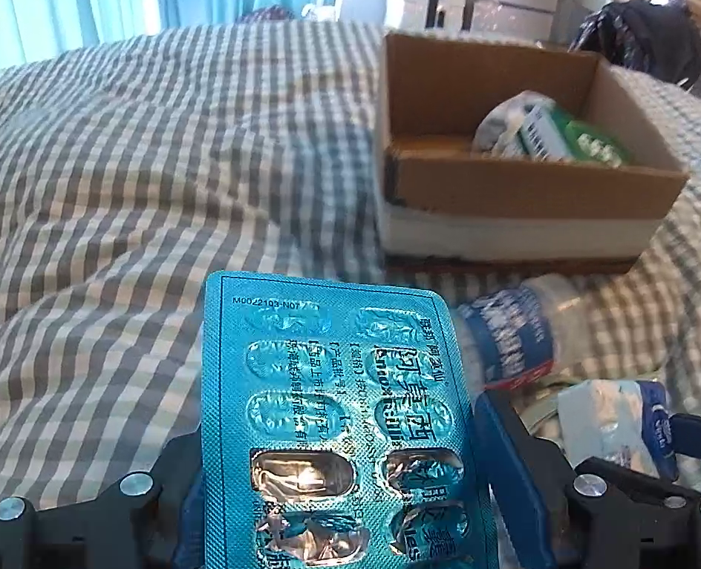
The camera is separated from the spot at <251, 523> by 8.0 centimetres.
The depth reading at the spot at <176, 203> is 32.0 centimetres.
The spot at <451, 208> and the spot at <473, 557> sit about 22.1 centimetres from each other.
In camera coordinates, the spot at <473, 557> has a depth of 8.9 centimetres.
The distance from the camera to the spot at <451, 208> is 27.7 centimetres.
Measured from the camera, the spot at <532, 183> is 25.9 centimetres away.
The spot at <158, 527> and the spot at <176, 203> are 28.9 centimetres apart.
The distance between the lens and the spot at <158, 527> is 6.7 centimetres.
